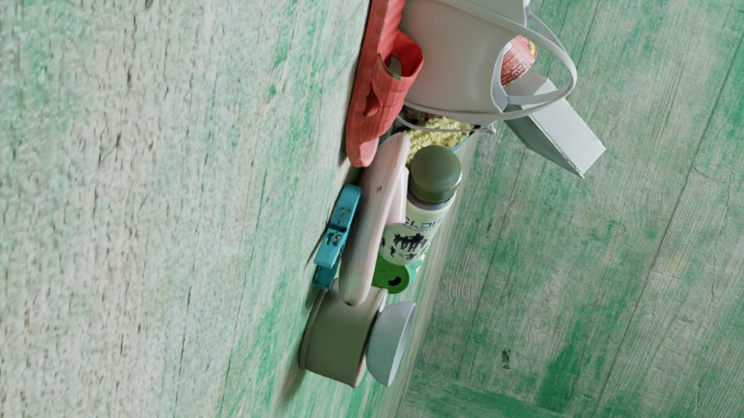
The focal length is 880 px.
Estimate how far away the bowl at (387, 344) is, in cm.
108.1
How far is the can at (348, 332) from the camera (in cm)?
111.1
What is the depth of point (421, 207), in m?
1.13
